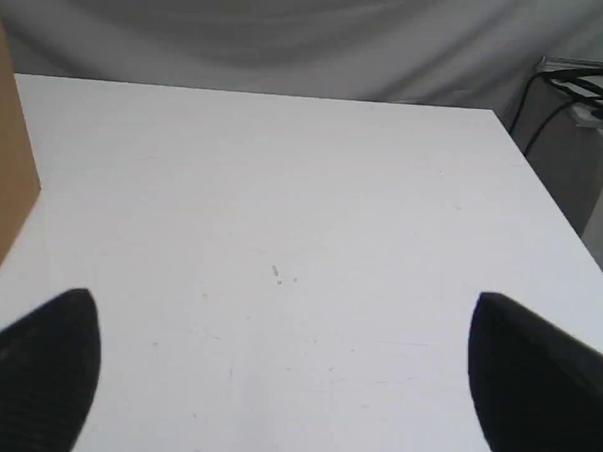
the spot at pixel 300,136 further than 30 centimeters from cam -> yep
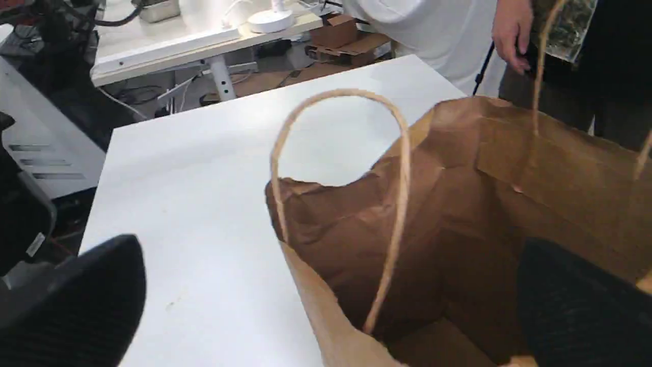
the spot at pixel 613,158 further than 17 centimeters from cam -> yep
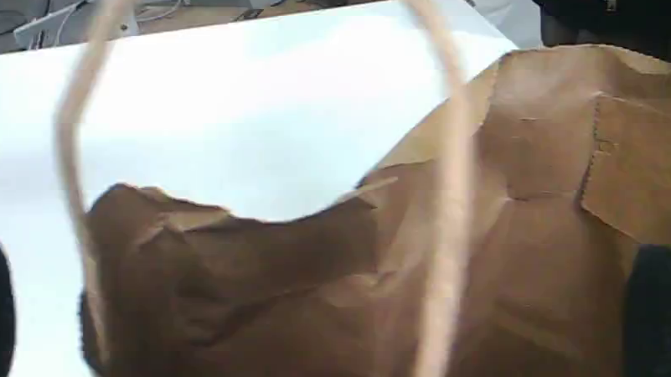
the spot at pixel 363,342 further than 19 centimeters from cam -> yep
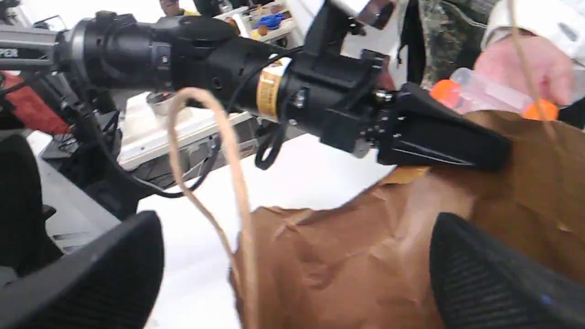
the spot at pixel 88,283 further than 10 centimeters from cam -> nope
